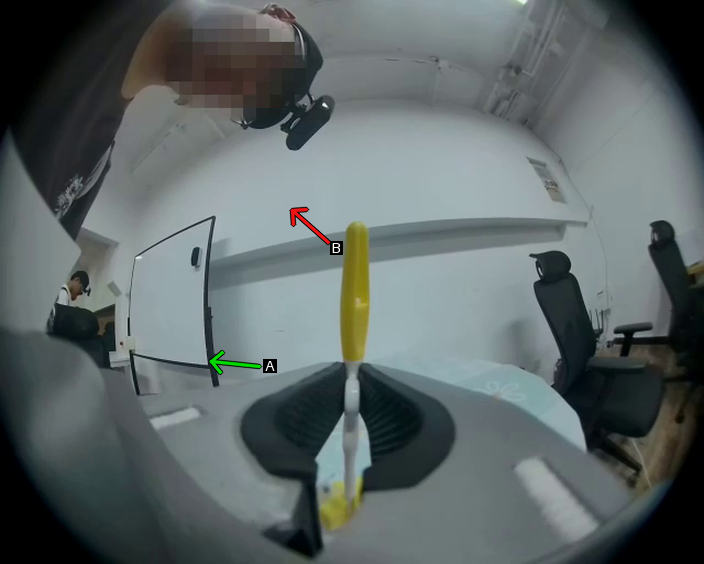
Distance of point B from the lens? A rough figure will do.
approximately 0.99 m
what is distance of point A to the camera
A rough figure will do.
approximately 0.69 m
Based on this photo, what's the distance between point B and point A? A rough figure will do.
approximately 1.03 m
